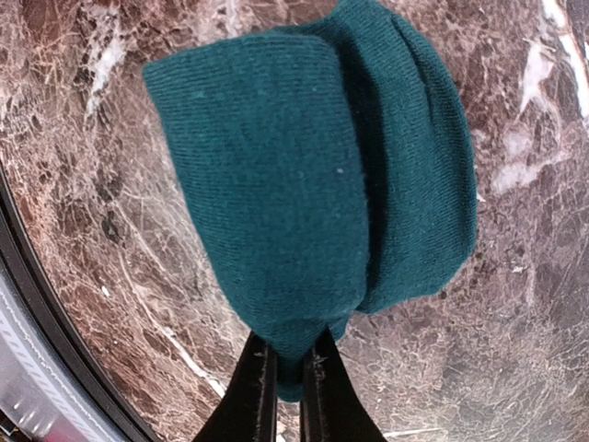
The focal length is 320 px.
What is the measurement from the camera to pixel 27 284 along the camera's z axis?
0.439ft

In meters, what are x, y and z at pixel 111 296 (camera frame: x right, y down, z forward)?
(-0.074, 0.032, 0.119)

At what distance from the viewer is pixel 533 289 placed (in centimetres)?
8.3

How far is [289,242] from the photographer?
0.060 meters

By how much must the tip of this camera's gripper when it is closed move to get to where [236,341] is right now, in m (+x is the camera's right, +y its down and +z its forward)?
(-0.020, 0.015, 0.033)

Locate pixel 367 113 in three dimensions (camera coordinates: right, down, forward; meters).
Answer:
(0.018, -0.024, 0.066)

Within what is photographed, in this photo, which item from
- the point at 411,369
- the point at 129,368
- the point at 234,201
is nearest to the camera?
the point at 234,201

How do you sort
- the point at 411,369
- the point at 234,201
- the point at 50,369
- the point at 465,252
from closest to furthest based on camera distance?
the point at 234,201, the point at 465,252, the point at 411,369, the point at 50,369

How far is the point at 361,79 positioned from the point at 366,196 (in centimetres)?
2.7

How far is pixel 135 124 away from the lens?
8.5cm

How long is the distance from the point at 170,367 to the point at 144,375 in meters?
0.024

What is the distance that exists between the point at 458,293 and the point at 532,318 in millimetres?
37

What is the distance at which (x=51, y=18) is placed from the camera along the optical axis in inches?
2.91

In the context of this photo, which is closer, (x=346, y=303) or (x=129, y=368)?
(x=346, y=303)

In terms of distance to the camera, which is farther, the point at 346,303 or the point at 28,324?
the point at 28,324

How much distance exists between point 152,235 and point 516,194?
11.5 centimetres

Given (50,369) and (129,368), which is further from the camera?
(50,369)

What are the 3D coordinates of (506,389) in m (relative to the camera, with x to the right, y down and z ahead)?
(0.098, 0.074, 0.103)

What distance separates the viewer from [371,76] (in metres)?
0.063

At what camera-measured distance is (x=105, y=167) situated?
94 mm

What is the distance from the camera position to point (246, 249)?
0.061 meters

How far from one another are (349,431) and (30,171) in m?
0.142

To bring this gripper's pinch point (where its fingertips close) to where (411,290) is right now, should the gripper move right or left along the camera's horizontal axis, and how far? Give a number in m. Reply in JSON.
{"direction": "right", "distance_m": 0.034}

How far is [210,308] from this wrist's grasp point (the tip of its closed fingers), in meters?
0.040

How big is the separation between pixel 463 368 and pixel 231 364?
94 millimetres

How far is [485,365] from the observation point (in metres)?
0.099

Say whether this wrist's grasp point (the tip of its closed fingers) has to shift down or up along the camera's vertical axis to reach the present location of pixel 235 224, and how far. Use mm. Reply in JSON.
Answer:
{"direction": "up", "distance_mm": 29}
